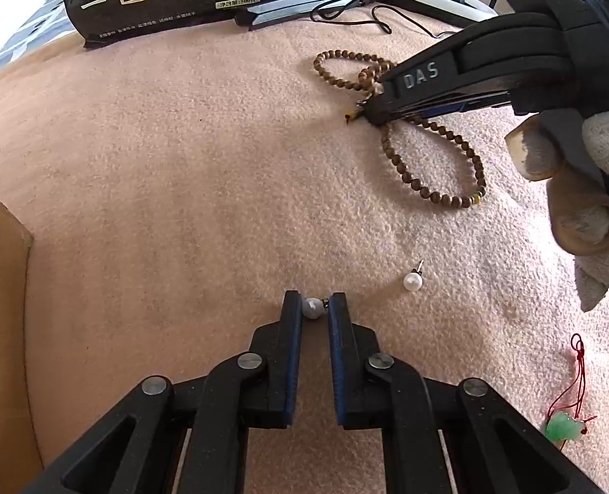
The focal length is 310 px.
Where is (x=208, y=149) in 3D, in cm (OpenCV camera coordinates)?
(-5.5, -5.4, 16.3)

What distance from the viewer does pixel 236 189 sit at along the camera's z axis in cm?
15.2

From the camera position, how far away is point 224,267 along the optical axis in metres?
0.133

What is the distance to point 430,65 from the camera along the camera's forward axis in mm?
92

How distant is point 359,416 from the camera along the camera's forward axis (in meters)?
0.069

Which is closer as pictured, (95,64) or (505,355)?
(505,355)

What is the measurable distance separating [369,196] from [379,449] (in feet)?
0.399

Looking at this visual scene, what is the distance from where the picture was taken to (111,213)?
13.9cm

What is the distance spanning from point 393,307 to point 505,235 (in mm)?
88

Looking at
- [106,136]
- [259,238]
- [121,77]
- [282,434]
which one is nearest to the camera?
[282,434]

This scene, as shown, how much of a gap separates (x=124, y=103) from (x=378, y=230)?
0.637 ft

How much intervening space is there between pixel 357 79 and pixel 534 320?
20.6 centimetres

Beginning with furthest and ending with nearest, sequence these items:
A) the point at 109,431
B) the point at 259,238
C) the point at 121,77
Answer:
1. the point at 121,77
2. the point at 259,238
3. the point at 109,431

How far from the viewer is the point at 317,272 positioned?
0.445 ft

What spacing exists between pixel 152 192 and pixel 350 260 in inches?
4.21

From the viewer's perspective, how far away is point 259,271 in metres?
0.134

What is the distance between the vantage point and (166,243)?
13.5 cm

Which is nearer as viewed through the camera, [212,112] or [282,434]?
[282,434]

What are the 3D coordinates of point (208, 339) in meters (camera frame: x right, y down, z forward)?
(-0.039, 0.038, 0.118)

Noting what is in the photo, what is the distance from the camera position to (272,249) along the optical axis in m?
0.139

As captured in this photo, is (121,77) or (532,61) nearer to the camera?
(532,61)

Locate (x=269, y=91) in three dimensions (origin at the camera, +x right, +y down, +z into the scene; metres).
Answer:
(-0.025, -0.106, 0.191)

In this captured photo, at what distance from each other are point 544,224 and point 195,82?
0.872 ft
